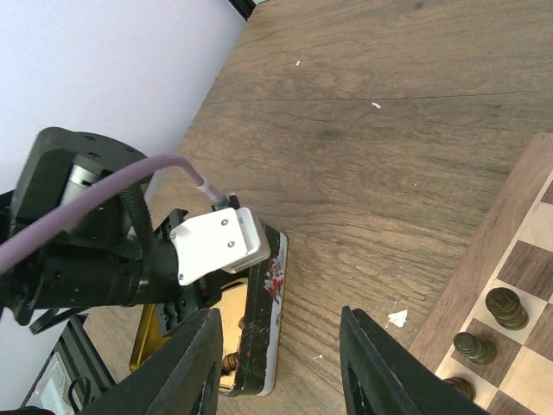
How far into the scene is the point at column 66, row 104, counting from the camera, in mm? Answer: The point at column 66, row 104 sits about 568 mm away.
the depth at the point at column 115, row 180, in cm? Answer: The point at column 115, row 180 sits about 18.8 cm away.
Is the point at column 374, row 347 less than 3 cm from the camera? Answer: no
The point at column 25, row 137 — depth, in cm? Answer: Estimated at 54.0 cm.
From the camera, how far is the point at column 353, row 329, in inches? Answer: 3.1 in.
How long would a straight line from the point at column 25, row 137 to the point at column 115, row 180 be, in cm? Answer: Just about 48.2 cm.
